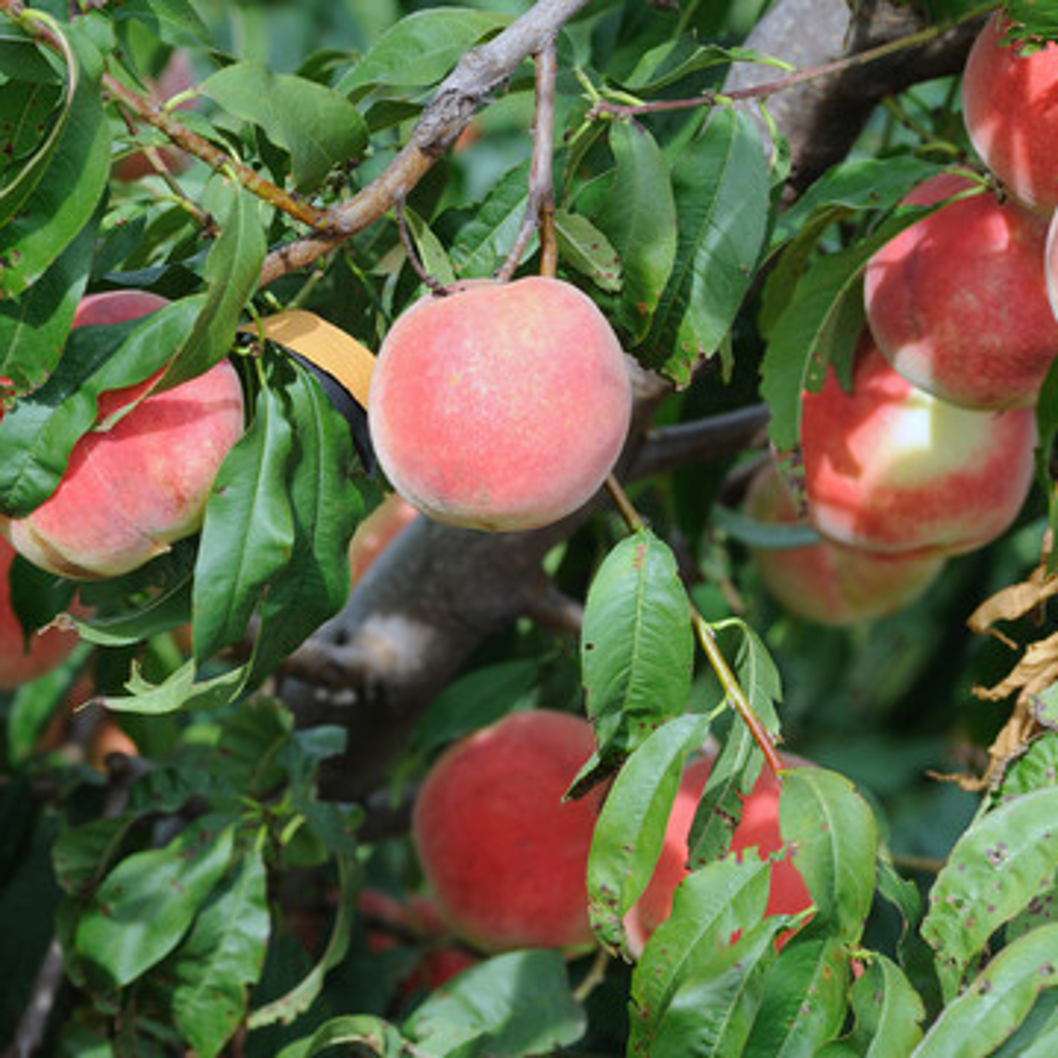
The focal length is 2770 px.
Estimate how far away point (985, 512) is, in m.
1.01
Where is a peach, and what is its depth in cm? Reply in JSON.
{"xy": [127, 465], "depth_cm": 74.4}
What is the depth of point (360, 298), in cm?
85.2
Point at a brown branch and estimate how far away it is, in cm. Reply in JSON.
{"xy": [539, 174], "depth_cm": 73.3}
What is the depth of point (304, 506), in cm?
75.5
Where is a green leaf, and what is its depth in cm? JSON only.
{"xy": [709, 242], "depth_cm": 78.8}
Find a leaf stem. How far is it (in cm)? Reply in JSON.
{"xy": [709, 648], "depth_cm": 77.0}
